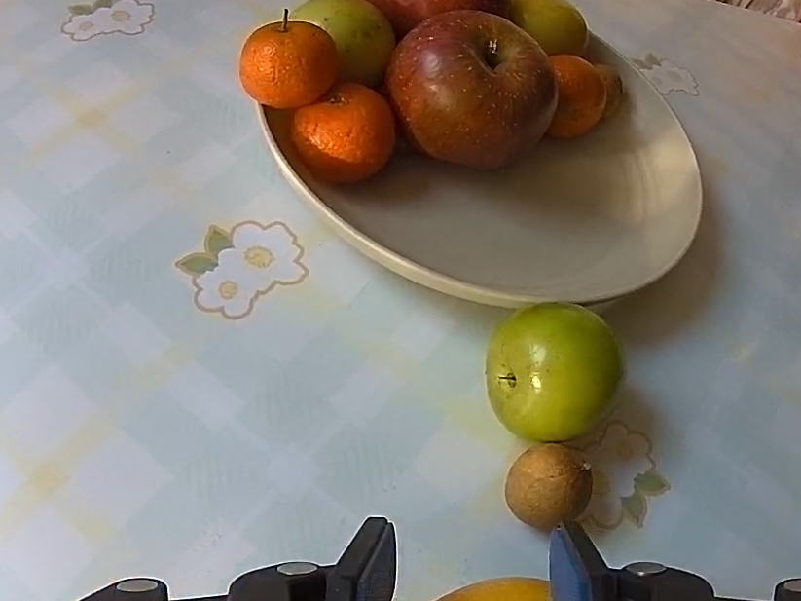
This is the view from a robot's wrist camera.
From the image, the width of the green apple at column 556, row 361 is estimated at 4cm.
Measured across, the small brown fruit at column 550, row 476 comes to 3cm.
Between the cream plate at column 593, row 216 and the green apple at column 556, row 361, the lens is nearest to the green apple.
